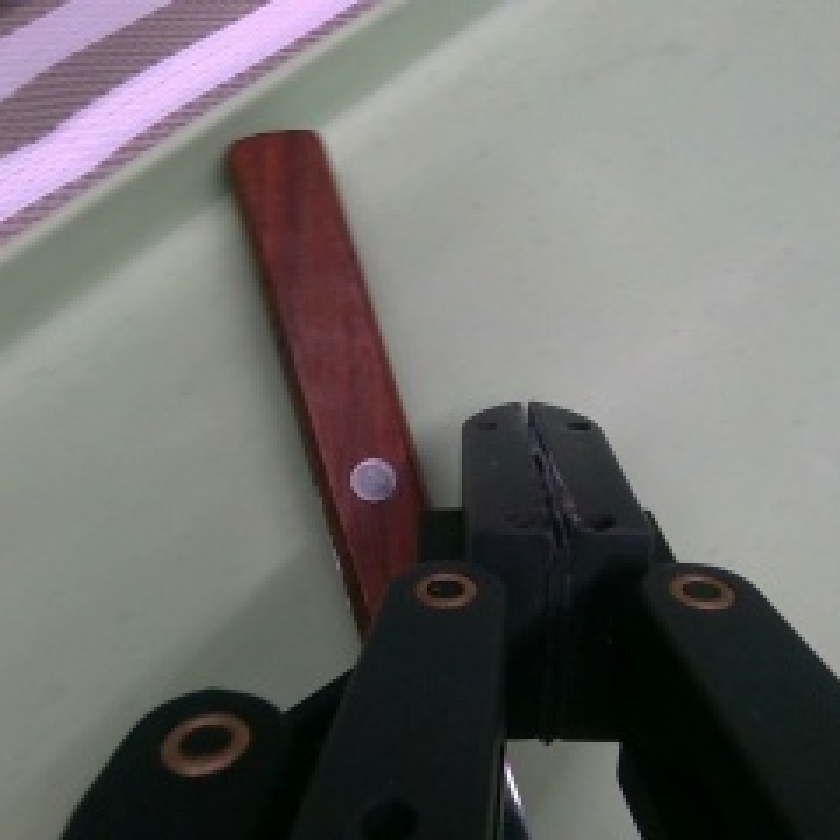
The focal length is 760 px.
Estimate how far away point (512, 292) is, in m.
0.131
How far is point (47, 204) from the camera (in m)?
0.127
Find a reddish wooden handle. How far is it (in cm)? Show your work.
Pixel: (320, 316)
Endpoints: (292, 389), (386, 363)
Size in the image = √((386 - 292)² + (389 - 363)²) = 98 px
Real size ≈ 1.5 cm
Depth = focal length × real size / size in the image = 760 × 1.5 / 98 = 11.6 cm
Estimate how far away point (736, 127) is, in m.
0.153
